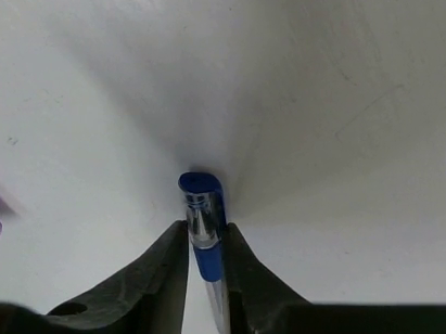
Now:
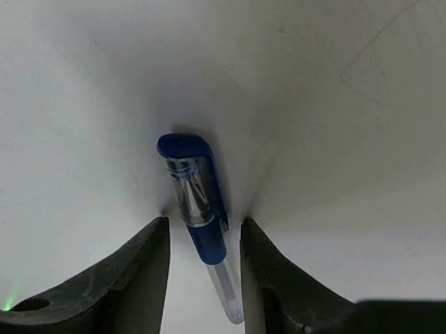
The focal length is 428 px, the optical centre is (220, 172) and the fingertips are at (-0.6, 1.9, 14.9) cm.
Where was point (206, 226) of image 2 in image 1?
[211, 249]
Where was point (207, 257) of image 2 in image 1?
[208, 275]
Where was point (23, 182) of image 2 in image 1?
[52, 206]
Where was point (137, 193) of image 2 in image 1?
[153, 216]
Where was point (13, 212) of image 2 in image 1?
[35, 231]
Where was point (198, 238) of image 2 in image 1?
[202, 258]
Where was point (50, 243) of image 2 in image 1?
[61, 260]
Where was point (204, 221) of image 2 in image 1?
[209, 244]
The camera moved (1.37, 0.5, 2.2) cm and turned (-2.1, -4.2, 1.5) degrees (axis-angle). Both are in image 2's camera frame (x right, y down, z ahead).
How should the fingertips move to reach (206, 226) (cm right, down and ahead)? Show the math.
Match in image 1: (211, 249)
Lens distortion: small
Corrected for the turn = (211, 249) rotated by (2.1, 4.2, -1.5) degrees = (244, 233)
Disparity in x = 244 − 206 = 38 px
Pixels from centre = 244 − 220 = 24 px
Depth = (focal length × move right − pixels from centre × move ahead) ÷ disparity = (428 × 1.37 − 24 × 2.2) ÷ 38 = (586.36 − 52.8) ÷ 38 = 533.56 ÷ 38 = 14.0 cm
Right of the camera = (x − centre x) × depth ÷ focal length = (206 − 220) × 14.0 ÷ 428 = -0.5 cm
Down from the camera = (y − centre y) × depth ÷ focal length = (226 − 172) × 14.0 ÷ 428 = 1.8 cm
Offset = (right, down, depth) − fingertips = (-0.5, 1.8, 14.0) − (-0.6, 1.9, 14.9) = (0.1, -0.1, -0.9) cm
If I closed now, would that point be between the fingertips? yes
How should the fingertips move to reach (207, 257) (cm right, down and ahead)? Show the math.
Match in image 1: (208, 275)
Lens distortion: small
Corrected for the turn = (208, 275) rotated by (2.1, 4.2, -1.5) degrees = (242, 258)
Disparity in x = 242 − 207 = 35 px
Pixels from centre = 242 − 220 = 22 px
Depth = (focal length × move right − pixels from centre × move ahead) ÷ disparity = (428 × 1.37 − 22 × 2.2) ÷ 35 = (586.36 − 48.4) ÷ 35 = 537.96 ÷ 35 = 15.4 cm
Right of the camera = (x − centre x) × depth ÷ focal length = (207 − 220) × 15.4 ÷ 428 = -0.5 cm
Down from the camera = (y − centre y) × depth ÷ focal length = (257 − 172) × 15.4 ÷ 428 = 3.1 cm
Offset = (right, down, depth) − fingertips = (-0.5, 3.1, 15.4) − (-0.6, 1.9, 14.9) = (0.1, 1.2, 0.5) cm
If I closed now, would that point be between the fingertips? maybe
